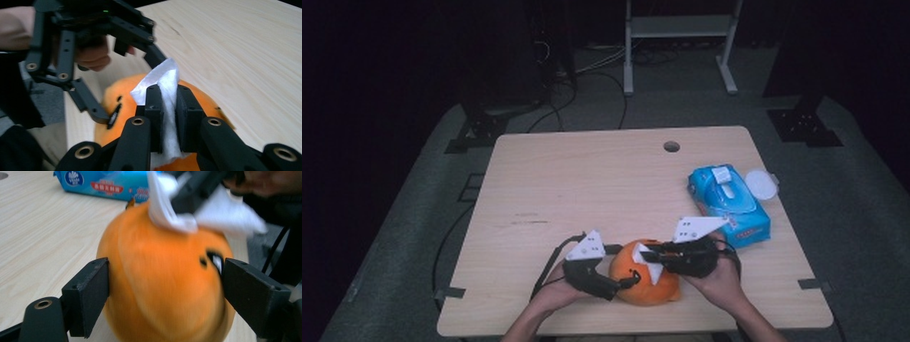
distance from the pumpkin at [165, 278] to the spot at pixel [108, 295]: 34 mm
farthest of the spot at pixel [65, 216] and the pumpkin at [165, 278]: the spot at pixel [65, 216]
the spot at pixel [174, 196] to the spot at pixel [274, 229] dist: 1881 mm
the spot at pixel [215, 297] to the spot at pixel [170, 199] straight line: 62 mm
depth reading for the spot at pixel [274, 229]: 1529 mm
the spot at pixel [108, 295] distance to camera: 91 mm
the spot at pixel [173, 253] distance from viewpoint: 93 mm
